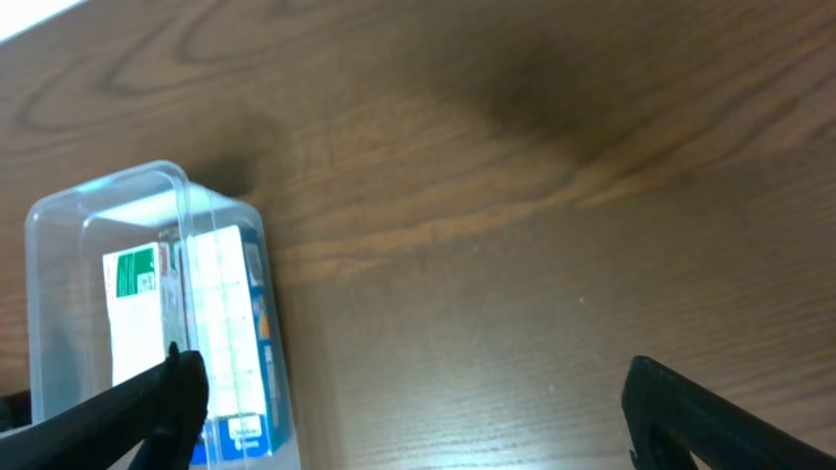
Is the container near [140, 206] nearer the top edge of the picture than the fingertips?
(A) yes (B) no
(A)
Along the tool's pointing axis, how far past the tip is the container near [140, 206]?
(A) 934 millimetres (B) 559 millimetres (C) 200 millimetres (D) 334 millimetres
(C)
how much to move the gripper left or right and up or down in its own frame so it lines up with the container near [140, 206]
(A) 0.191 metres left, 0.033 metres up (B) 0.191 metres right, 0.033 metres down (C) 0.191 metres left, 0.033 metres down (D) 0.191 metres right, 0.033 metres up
(C)
